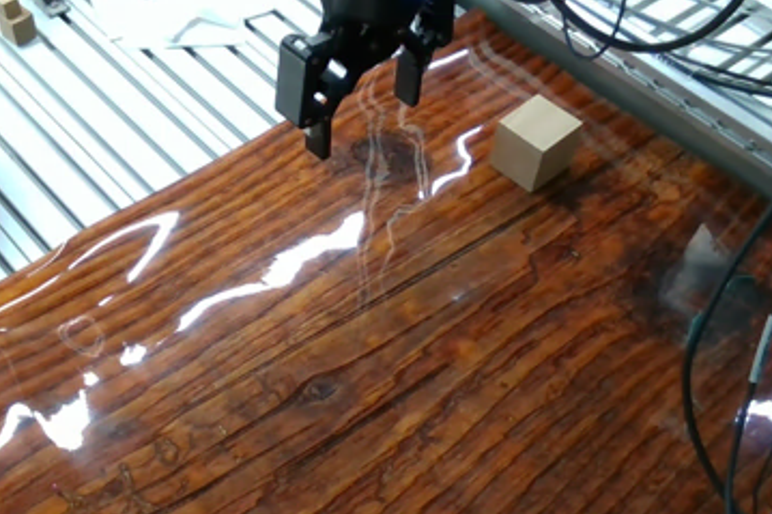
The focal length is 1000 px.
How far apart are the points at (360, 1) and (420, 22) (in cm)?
12.0
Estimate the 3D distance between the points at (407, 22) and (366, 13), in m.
0.05
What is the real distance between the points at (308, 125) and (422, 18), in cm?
12.0
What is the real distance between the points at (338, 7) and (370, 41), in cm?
3.6
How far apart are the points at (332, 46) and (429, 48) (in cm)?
10.0
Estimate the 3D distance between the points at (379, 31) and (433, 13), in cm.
6.4
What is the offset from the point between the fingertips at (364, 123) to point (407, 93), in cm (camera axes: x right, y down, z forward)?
3.3, -2.5, 1.1
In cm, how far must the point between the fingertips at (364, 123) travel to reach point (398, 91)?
4.3
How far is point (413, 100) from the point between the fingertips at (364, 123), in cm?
4.4
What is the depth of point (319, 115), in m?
0.68
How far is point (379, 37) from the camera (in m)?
0.66
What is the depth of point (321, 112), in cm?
68.3
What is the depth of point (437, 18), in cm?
71.4
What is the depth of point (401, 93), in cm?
76.5
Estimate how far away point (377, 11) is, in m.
0.63
